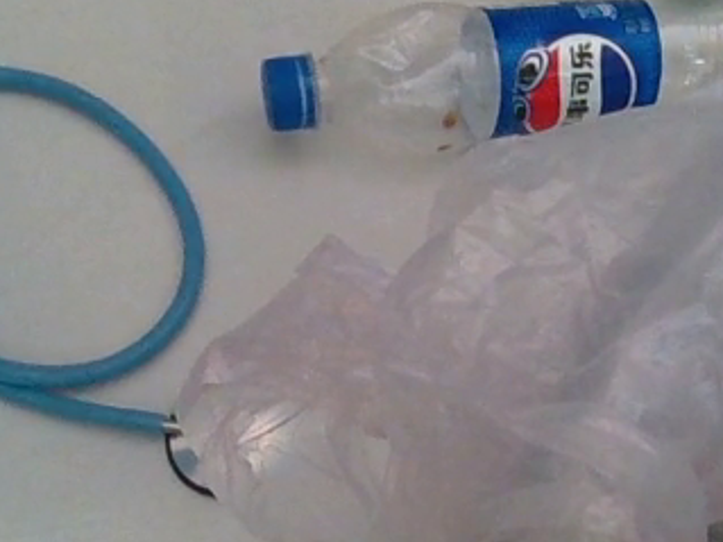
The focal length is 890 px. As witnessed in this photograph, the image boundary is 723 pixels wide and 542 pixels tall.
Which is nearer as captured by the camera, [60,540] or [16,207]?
[60,540]

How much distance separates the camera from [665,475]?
7.3 cm

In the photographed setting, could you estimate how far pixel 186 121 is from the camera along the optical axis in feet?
1.35

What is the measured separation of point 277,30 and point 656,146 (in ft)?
1.17

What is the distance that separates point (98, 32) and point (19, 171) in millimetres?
79

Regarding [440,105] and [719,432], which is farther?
[440,105]

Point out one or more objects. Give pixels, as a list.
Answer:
- thin clear plastic bag [558, 348]

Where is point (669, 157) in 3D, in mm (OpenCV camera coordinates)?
(36, -13, 103)

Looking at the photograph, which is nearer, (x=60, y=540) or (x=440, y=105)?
(x=60, y=540)

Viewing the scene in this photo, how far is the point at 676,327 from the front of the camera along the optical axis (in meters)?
0.08

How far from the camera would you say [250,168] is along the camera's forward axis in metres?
0.41

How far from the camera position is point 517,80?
38.1cm

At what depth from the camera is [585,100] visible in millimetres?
391

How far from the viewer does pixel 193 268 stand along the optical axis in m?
0.38

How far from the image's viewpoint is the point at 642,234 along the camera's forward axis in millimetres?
95

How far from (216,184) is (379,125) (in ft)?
0.25

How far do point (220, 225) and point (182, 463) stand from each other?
0.347ft

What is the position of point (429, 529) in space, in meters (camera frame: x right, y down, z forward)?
(0.006, 0.022, 0.075)
